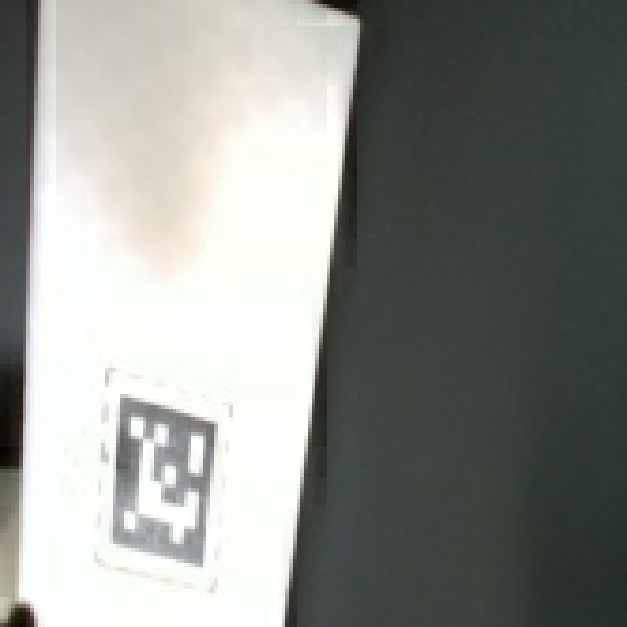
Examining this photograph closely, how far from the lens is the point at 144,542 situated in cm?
12.9

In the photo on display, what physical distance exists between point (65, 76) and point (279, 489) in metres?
0.063

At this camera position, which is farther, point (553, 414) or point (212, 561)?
point (553, 414)

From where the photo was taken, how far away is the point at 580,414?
0.531 ft

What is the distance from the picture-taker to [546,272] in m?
0.155

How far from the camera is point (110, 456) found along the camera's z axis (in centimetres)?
12.5

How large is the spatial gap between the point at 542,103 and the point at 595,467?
5.9 cm

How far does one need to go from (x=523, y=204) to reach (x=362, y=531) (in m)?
0.065

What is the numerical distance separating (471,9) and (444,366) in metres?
0.051

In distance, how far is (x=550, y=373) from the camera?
0.159 meters

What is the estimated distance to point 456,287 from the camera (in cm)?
15.4

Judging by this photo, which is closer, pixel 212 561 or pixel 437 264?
pixel 212 561

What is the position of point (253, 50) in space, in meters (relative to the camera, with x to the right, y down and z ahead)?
(-0.011, -0.028, 0.114)

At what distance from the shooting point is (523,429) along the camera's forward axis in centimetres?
16.2

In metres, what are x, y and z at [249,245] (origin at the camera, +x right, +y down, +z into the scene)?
(-0.013, -0.008, 0.120)

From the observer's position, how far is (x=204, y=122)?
11.6cm

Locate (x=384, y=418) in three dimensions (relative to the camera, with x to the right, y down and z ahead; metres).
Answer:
(0.019, 0.016, 0.159)

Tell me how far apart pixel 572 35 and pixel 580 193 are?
2.2 cm

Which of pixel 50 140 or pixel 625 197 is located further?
pixel 625 197

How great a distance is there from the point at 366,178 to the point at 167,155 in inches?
2.08

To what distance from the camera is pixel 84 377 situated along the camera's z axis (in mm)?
122
